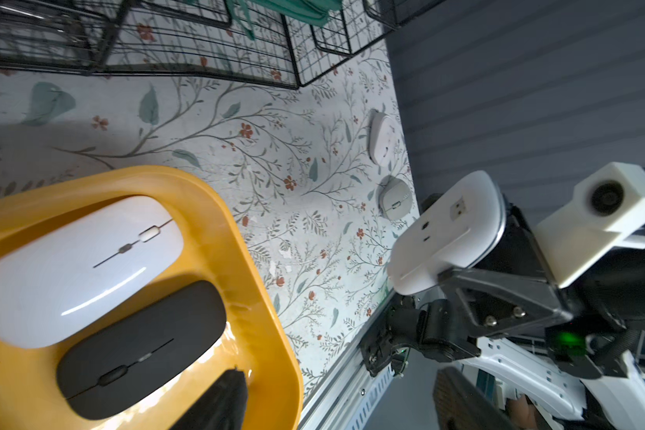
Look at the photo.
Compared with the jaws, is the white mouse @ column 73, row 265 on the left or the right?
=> left
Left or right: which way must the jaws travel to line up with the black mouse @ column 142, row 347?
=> left
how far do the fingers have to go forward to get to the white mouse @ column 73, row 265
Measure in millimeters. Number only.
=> 72
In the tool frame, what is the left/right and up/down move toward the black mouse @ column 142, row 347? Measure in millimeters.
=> 136 to the left, 62 down
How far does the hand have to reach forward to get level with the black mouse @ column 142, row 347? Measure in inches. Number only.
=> 3
